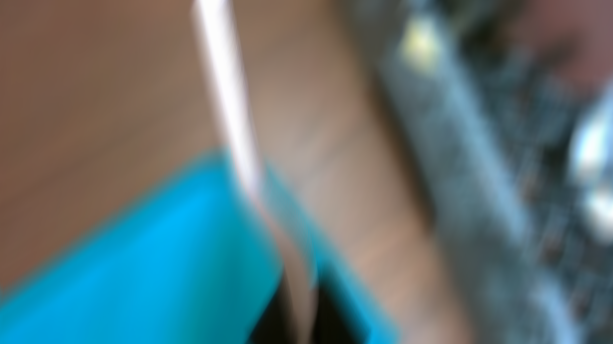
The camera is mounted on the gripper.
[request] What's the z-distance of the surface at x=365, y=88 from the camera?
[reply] ~0.313 m
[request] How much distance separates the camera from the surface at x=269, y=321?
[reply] ~0.064 m
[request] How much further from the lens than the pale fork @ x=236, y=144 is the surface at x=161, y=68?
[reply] ~0.217 m
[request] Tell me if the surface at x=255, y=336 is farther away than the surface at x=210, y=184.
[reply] No
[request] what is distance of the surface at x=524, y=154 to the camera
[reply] ~0.303 m
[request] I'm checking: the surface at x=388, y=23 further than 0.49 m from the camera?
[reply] No
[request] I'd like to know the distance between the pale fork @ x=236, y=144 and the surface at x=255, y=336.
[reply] ~0.042 m
